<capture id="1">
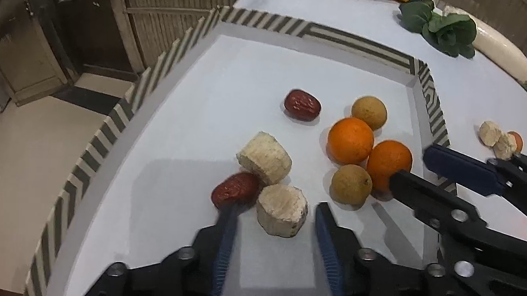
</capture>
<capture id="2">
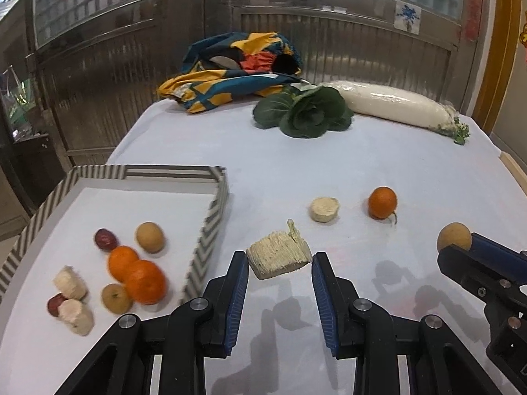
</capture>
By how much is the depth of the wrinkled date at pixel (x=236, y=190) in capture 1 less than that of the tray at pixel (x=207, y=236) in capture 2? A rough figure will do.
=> 6 cm
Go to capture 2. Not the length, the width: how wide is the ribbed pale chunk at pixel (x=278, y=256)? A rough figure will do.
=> 3 cm
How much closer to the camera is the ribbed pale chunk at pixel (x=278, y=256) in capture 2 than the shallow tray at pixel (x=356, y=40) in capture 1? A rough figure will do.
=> 9 cm
